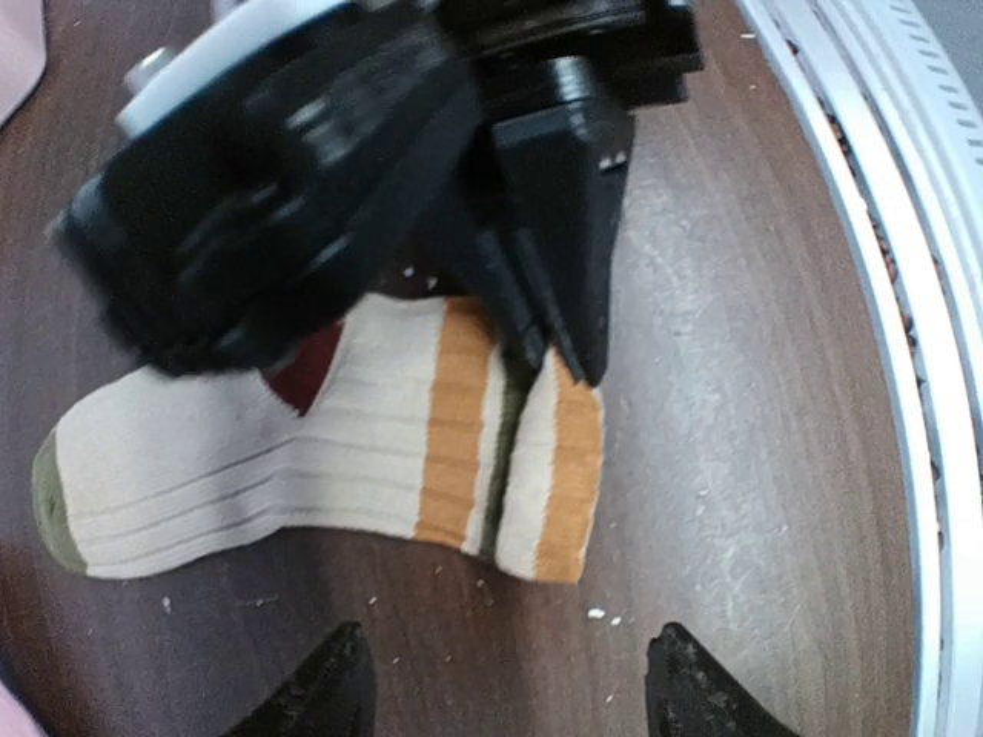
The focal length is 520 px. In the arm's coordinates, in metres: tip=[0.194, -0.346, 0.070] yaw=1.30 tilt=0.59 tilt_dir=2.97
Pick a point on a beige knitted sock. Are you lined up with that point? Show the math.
Beige knitted sock: pixel (162, 472)
Where the gripper would land: (523, 583)
Error right in the image ≈ -0.136 m
Error up in the image ≈ 0.031 m
Image right, in the arm's axes = (cos(yaw), sin(yaw)) = (cos(1.30), sin(1.30)) = (0.267, 0.964)
Image up, in the arm's axes = (-sin(yaw), cos(yaw)) = (-0.964, 0.267)
Move = error right × image right + error up × image up = -0.136 × (0.267, 0.964) + 0.031 × (-0.964, 0.267) = (-0.066, -0.123) m
Target = tip + move = (0.194, -0.346) + (-0.066, -0.123) = (0.128, -0.469) m
Distance to move = √((-0.066)² + (-0.123)²) = 0.140 m
Lined up (within 0.02 m)? 0.140 ≥ 0.02, so no
